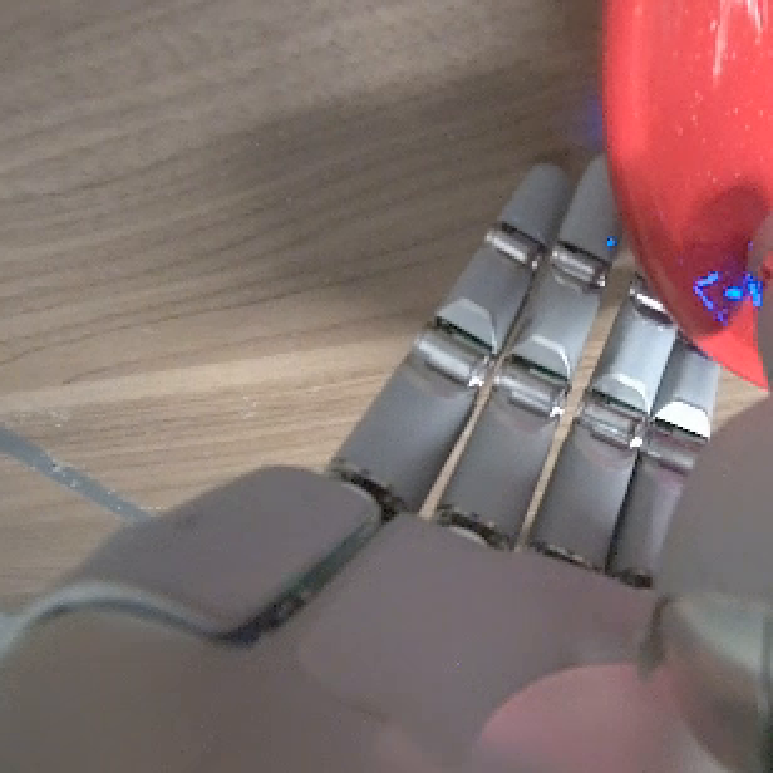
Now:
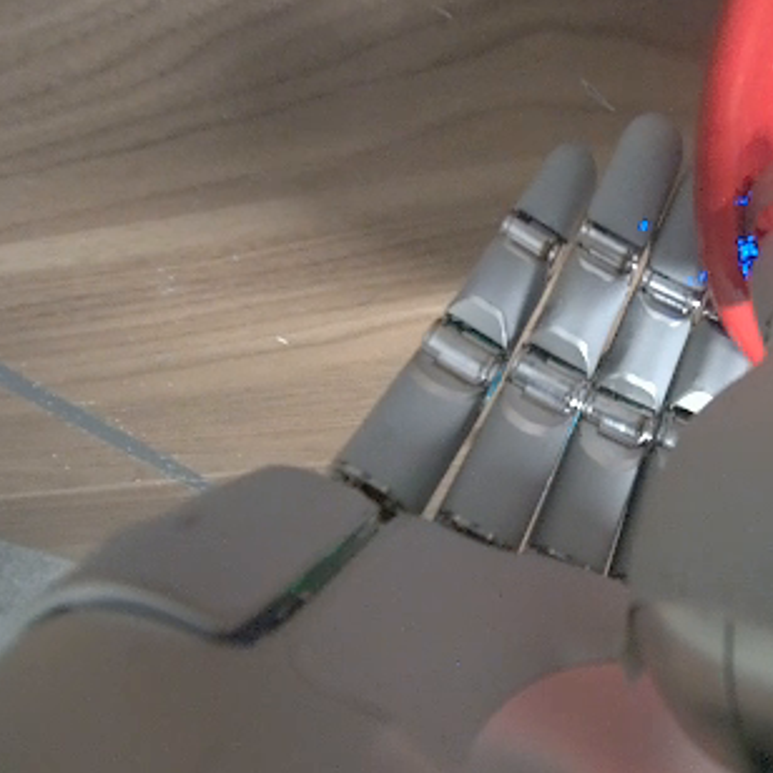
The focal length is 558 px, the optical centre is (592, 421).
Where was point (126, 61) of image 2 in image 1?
[250, 241]
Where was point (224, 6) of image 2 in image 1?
[341, 201]
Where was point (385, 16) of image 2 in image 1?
[477, 206]
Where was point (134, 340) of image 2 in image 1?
[209, 454]
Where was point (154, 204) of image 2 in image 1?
[250, 347]
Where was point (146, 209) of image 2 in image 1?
[243, 350]
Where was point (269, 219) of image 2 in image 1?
[351, 358]
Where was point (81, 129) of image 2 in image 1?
[199, 290]
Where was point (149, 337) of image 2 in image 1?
[223, 452]
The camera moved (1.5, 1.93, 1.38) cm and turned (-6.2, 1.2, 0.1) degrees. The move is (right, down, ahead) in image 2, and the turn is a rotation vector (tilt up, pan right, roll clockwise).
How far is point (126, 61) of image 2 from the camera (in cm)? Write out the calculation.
In image 1: (250, 241)
Lens distortion: small, but non-square pixels can throw off triangulation
Depth: about 14.6 cm
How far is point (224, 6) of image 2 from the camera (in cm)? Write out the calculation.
In image 1: (341, 201)
Lens distortion: small, but non-square pixels can throw off triangulation
Depth: about 13.6 cm
